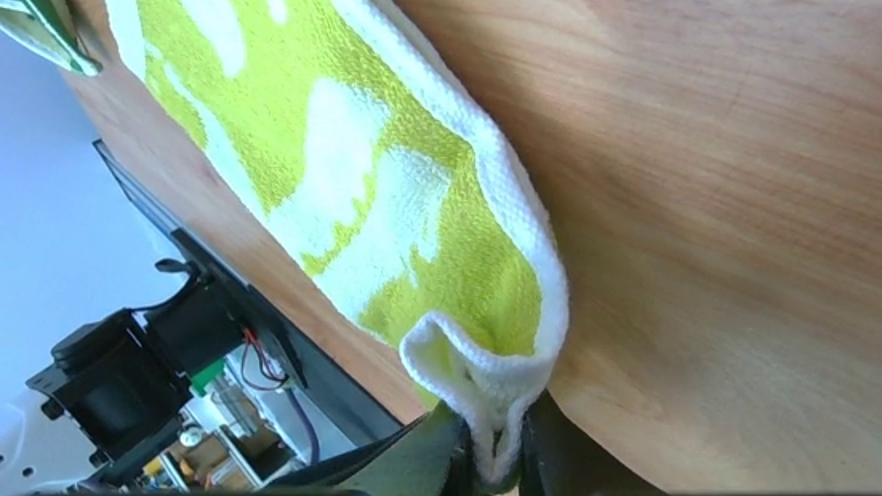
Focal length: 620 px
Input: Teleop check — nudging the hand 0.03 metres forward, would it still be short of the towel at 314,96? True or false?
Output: true
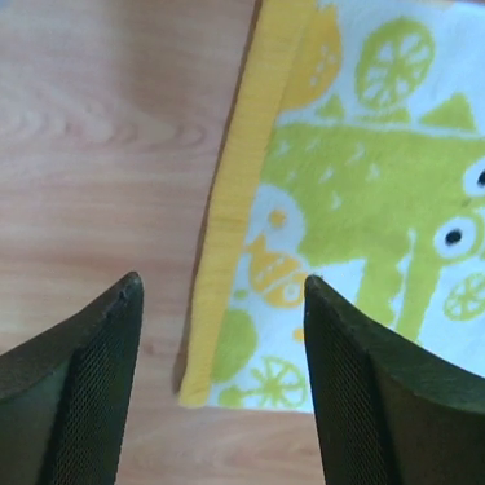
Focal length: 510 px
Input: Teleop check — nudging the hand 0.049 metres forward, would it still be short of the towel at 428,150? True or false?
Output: true
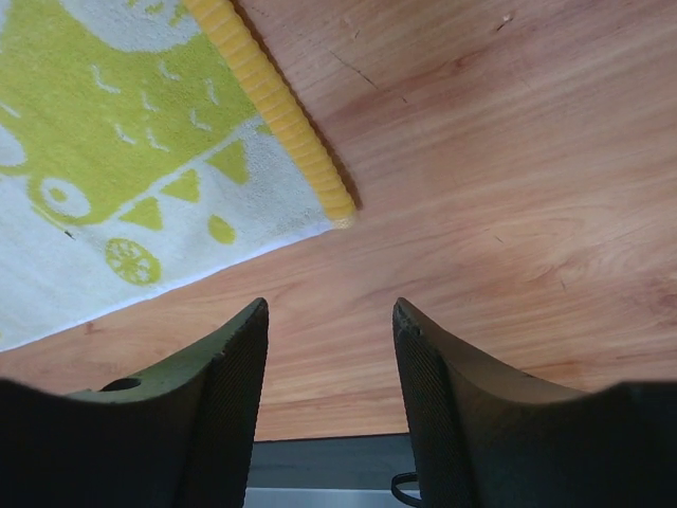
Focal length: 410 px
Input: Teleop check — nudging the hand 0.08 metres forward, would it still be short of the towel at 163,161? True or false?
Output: false
